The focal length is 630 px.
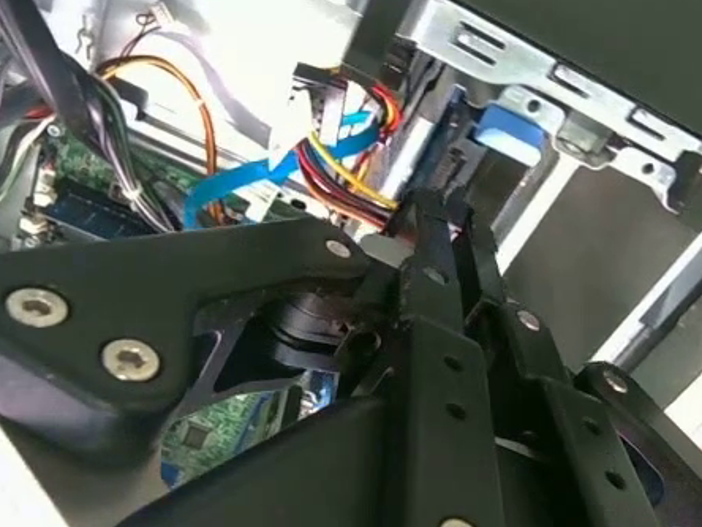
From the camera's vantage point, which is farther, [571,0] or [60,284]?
[571,0]

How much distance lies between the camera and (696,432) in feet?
1.36

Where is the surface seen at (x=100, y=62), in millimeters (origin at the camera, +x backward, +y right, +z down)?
(-313, -121, -97)

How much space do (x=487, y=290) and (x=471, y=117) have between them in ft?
0.18

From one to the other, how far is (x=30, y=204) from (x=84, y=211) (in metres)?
0.03

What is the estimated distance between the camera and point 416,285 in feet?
0.36

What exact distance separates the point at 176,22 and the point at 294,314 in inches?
9.68

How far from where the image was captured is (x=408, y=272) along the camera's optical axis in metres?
0.11

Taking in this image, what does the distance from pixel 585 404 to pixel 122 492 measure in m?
0.07

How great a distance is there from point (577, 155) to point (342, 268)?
0.09 m

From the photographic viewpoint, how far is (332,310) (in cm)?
10.9

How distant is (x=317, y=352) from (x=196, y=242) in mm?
29

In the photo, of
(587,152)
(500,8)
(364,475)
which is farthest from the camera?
(587,152)

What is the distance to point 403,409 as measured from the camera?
0.08 metres

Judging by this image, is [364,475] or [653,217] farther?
[653,217]

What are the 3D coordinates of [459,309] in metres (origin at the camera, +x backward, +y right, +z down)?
(-0.109, 0.019, 0.008)

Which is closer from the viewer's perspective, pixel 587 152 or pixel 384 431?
pixel 384 431

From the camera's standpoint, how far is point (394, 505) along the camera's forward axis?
6.6cm

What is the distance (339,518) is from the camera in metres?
0.07

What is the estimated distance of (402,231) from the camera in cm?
13.8

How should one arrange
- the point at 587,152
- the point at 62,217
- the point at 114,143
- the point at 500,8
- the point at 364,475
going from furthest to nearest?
the point at 62,217 > the point at 114,143 > the point at 587,152 > the point at 500,8 > the point at 364,475

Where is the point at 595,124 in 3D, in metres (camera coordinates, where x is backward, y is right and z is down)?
(-0.162, 0.065, -0.037)

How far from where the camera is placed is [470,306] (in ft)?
0.42
